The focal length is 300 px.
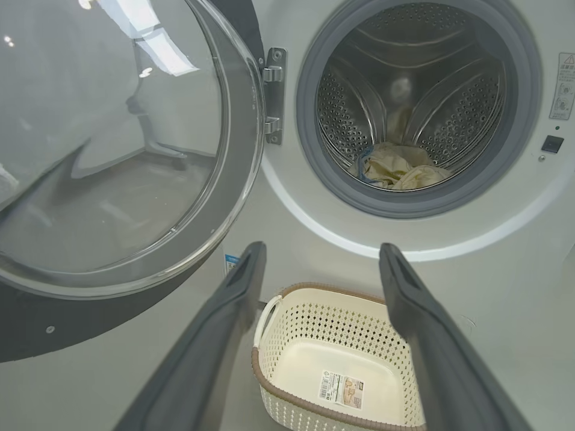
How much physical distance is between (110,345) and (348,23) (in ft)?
2.354

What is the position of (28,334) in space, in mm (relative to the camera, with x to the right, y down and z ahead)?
(-239, 110, 286)

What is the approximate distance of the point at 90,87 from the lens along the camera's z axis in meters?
0.231

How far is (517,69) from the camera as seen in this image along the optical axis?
0.320 meters

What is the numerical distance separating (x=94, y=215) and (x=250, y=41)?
25.4 centimetres

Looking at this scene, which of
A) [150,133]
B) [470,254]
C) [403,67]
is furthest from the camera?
[403,67]

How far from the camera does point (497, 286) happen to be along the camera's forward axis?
467 mm

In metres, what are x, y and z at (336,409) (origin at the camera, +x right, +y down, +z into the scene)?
(0.084, 0.338, 0.503)

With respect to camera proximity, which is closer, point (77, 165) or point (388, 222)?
point (77, 165)

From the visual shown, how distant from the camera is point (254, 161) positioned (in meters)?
0.333

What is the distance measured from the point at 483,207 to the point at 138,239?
477 millimetres

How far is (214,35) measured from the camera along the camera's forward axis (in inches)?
11.16

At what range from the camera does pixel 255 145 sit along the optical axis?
1.089 feet

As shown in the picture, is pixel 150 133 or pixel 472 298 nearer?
pixel 150 133

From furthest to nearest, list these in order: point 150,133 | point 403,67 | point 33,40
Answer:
point 403,67 → point 150,133 → point 33,40

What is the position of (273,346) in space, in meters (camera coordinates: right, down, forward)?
(-0.026, 0.238, 0.538)

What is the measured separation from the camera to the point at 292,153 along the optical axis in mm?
488

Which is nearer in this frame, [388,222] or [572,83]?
[572,83]

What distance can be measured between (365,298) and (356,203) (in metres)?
0.193

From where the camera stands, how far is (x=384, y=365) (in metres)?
0.570

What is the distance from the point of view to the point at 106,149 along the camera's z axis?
260mm

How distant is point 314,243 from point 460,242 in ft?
0.836

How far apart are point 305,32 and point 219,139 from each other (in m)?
0.195
